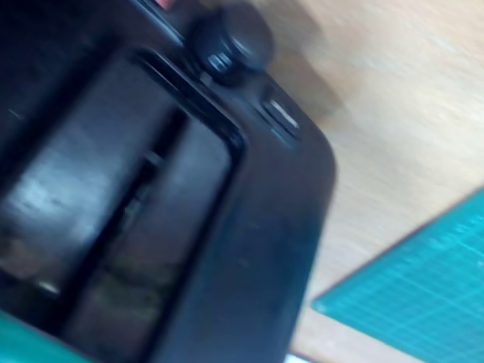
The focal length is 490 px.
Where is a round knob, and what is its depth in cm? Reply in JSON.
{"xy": [232, 46], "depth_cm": 22.0}
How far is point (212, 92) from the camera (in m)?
0.229
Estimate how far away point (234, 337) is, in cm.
20.4
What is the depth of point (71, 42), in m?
0.187
